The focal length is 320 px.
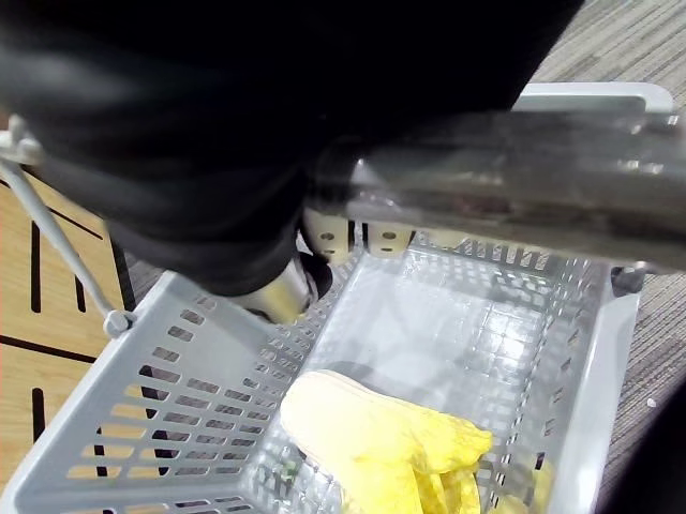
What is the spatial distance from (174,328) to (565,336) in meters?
0.30

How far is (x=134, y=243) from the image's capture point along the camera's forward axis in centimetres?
6.8

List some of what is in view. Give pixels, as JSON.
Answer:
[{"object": "basket", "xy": [161, 427]}]

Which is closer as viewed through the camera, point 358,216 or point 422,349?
point 358,216

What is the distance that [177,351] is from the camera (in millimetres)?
247

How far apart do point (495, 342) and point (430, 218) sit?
0.33 m

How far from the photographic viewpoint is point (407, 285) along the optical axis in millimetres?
404

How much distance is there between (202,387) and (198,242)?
0.817ft

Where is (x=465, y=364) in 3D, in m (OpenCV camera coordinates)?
(0.141, 0.102, 0.347)

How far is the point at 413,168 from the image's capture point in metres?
0.06

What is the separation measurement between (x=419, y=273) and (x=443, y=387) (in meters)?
0.14

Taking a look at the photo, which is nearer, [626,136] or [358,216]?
[626,136]

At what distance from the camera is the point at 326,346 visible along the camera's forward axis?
0.41 m

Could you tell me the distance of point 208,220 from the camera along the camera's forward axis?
61 millimetres

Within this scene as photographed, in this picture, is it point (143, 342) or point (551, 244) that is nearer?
point (551, 244)

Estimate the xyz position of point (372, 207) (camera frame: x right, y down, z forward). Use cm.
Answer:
(0.8, -1.3, 6.9)

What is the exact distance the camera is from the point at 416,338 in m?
0.38

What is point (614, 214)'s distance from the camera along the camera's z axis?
0.05m
